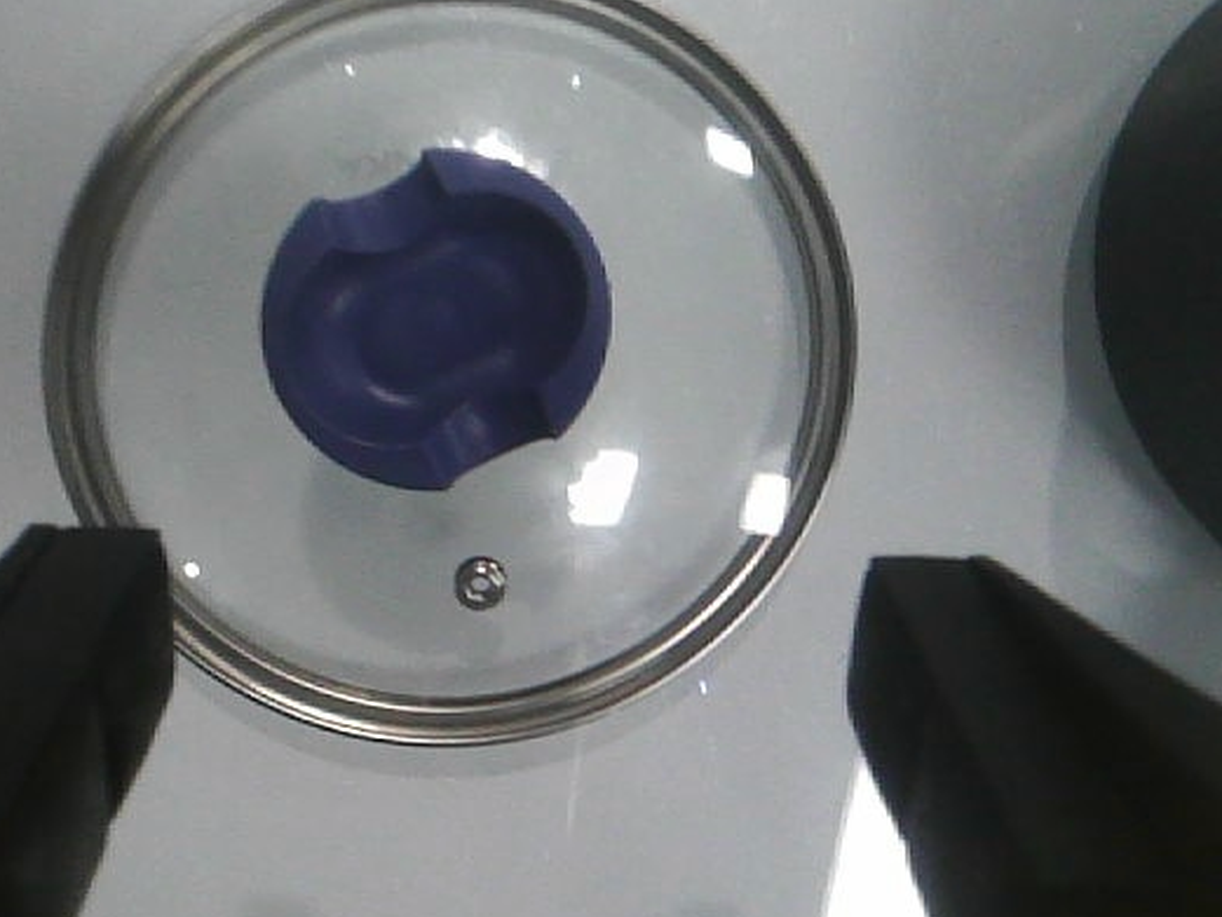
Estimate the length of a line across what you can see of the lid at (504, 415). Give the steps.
Real size ≈ 17.6 cm
Edge pixels: (215, 35), (691, 660)
Size in the image = √((691 - 215)² + (660 - 35)²) = 786 px
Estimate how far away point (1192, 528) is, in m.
0.254
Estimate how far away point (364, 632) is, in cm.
25.4
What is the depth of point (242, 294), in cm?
26.1
